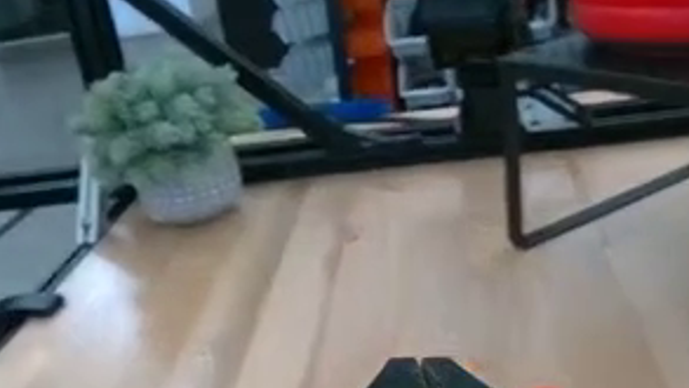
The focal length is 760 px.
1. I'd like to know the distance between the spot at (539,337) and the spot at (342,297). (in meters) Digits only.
0.142
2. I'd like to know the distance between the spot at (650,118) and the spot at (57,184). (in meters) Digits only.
0.593
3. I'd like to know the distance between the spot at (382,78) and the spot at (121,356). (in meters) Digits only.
2.519
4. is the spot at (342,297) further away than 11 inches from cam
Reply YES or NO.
YES.
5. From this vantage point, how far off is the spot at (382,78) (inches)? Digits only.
115.4
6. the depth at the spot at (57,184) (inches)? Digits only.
31.3
